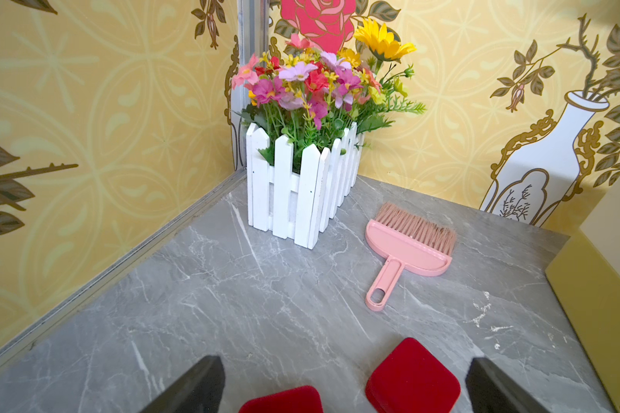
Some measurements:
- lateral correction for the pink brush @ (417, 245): right
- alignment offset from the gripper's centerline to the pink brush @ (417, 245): right by 10.5 centimeters, down by 9.6 centimeters
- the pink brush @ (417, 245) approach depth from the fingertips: 24.3 centimeters
